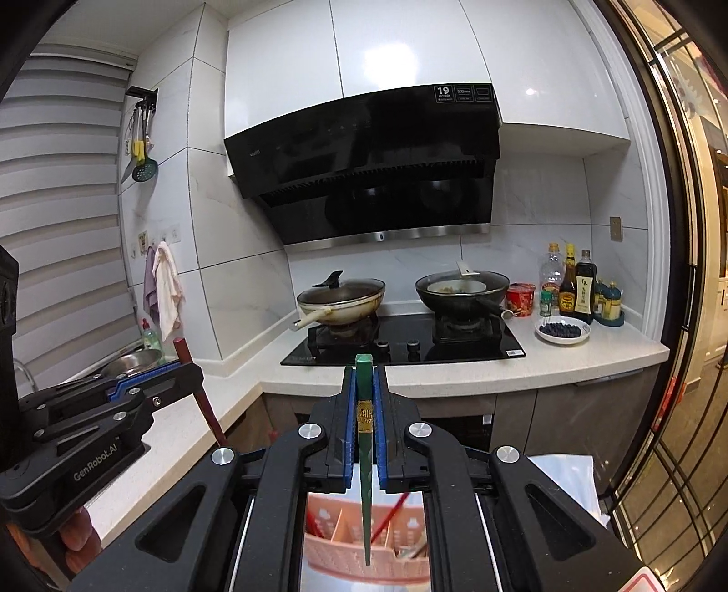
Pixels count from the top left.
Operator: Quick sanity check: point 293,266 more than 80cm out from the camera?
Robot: yep
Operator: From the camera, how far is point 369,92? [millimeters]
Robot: 665mm
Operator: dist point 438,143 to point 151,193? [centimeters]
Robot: 96.8cm
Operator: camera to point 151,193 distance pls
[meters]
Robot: 0.716m
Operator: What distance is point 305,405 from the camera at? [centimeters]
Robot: 79.0cm
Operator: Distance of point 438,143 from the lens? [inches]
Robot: 28.0in
